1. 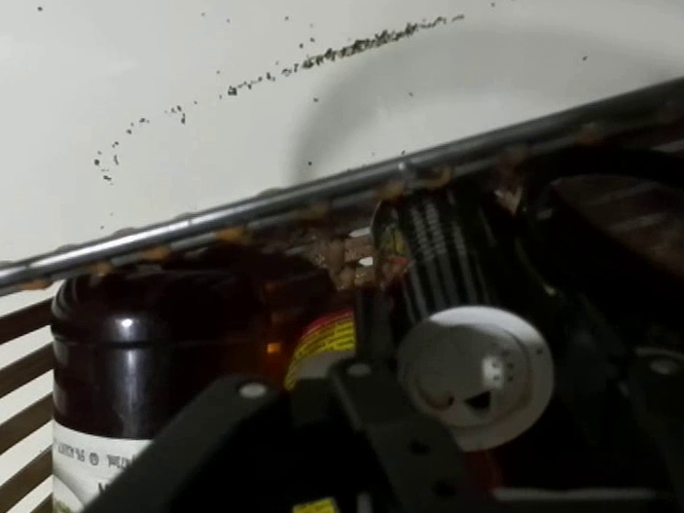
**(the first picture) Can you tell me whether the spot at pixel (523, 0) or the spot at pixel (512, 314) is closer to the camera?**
The spot at pixel (512, 314).

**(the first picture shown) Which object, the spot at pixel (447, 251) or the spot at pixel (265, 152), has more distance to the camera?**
The spot at pixel (265, 152).

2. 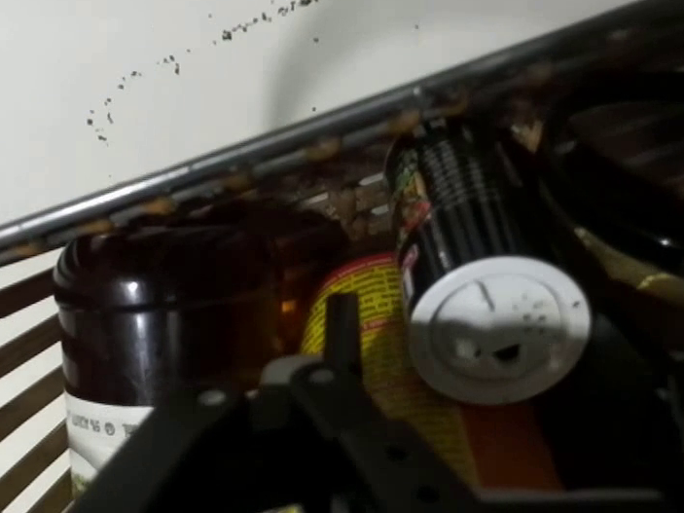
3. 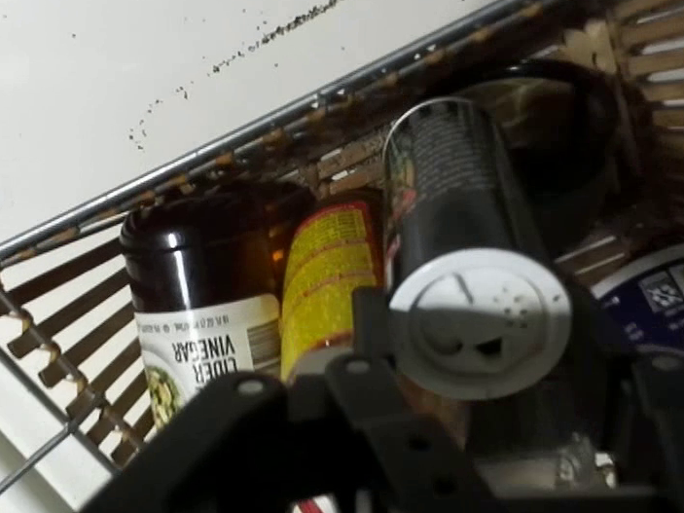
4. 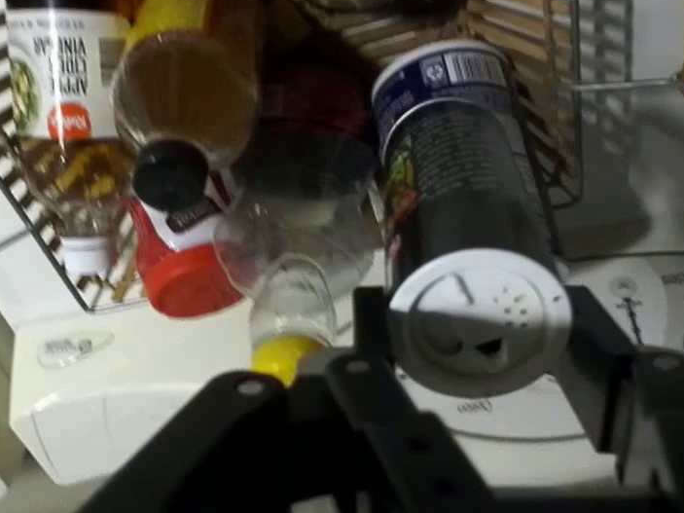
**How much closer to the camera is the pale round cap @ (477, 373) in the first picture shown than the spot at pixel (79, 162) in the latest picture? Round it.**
25 cm.

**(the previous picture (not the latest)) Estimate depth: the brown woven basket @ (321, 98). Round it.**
Approx. 24 cm.

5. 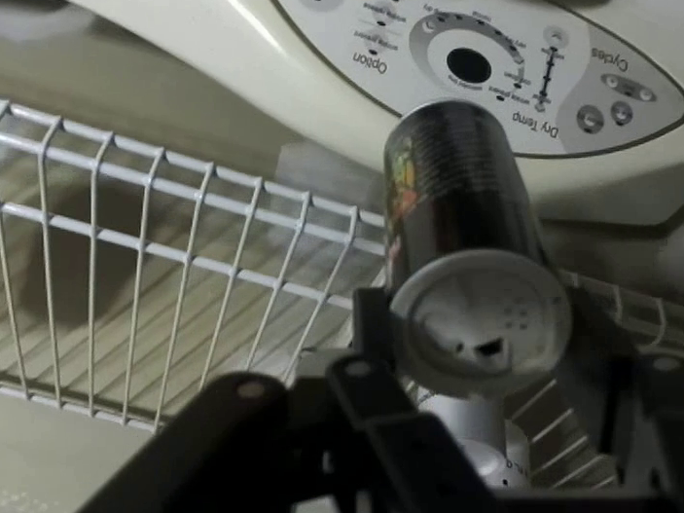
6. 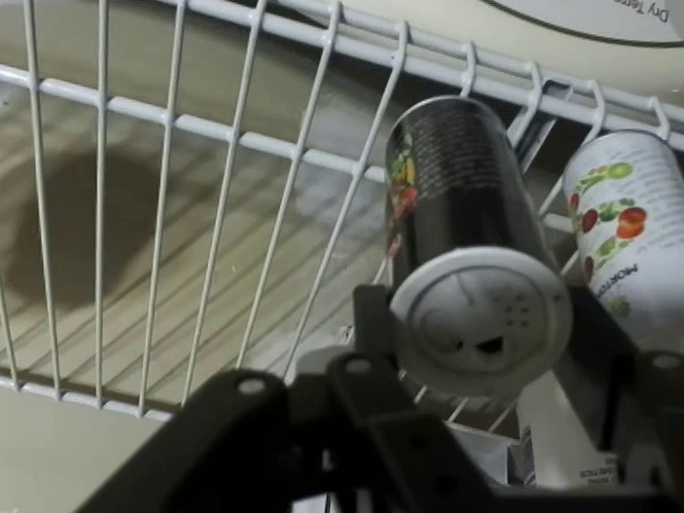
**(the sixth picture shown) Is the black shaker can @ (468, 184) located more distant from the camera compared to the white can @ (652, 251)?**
No.

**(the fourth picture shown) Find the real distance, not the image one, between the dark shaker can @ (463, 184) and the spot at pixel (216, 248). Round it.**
Approx. 24 cm.

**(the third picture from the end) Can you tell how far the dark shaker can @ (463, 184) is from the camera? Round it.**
Approx. 17 cm.

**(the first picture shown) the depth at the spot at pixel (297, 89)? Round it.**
Approx. 24 cm.

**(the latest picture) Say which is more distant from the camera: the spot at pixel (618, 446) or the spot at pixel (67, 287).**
The spot at pixel (67, 287).

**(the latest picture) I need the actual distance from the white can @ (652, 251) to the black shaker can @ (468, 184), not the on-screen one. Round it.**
Approx. 8 cm.

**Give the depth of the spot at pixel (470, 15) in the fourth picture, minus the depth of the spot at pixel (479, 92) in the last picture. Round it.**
19 cm.

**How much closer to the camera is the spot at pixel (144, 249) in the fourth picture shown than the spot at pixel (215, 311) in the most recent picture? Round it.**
11 cm.

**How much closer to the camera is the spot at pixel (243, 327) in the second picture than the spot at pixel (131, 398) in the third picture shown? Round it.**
14 cm.

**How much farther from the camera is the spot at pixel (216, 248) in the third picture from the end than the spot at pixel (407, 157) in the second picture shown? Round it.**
20 cm.

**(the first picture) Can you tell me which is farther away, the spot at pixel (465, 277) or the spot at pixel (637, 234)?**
The spot at pixel (637, 234).

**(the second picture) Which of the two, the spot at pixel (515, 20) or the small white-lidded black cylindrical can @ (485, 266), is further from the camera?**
The spot at pixel (515, 20).

